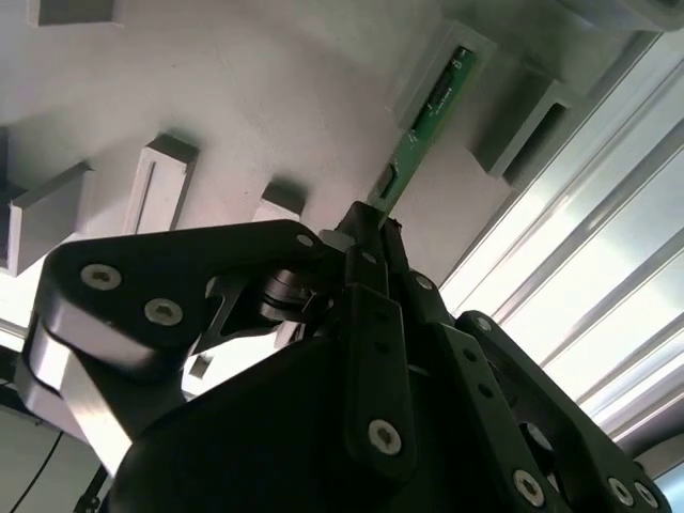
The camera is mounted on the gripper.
### Work out how far the spot at column 473, row 171 is from the spot at column 610, row 214. Measure in cm.
6.8

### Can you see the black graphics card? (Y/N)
N

### distance from the spot at column 515, row 479 to the spot at column 183, row 221 in cm?
16.0

### What's the as-the-crow-flies distance from the ram stick at column 428, row 118 to the spot at column 503, row 33 in cm?
4.0

